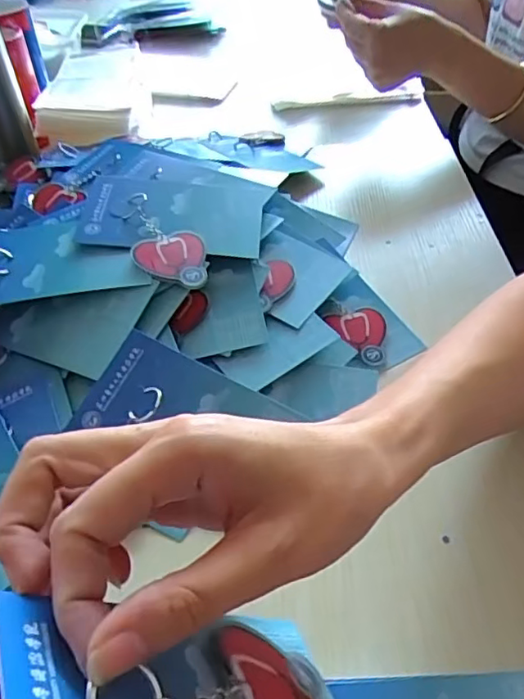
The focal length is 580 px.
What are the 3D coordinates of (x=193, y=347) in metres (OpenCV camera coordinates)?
(-0.047, -0.001, 0.402)

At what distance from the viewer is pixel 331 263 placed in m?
0.459

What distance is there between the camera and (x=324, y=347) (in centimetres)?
40.2

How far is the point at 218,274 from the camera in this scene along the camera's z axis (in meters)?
0.432

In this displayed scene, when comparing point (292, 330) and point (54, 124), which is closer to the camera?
point (292, 330)

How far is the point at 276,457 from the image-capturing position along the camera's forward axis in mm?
189

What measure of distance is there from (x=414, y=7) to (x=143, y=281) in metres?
0.468

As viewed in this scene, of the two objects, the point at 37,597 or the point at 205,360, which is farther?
the point at 205,360

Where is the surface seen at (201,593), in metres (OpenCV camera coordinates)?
(-0.017, 0.069, 0.166)

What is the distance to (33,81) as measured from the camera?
2.412ft

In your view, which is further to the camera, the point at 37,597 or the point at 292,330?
the point at 292,330

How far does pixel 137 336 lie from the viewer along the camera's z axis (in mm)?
385

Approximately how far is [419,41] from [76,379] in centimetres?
54.0

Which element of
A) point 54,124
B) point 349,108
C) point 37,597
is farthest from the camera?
point 349,108

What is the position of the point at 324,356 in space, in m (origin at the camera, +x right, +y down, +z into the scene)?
(0.043, 0.005, 0.403)

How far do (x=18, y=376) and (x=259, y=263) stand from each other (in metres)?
0.187

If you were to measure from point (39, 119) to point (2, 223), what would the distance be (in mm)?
199

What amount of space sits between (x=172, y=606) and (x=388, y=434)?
102mm

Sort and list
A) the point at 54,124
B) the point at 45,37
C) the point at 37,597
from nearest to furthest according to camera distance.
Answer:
1. the point at 37,597
2. the point at 54,124
3. the point at 45,37

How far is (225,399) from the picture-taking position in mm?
367

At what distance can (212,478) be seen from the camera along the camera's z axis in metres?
0.183

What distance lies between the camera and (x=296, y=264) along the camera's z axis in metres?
0.456

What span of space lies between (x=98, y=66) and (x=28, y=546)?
32.00 inches
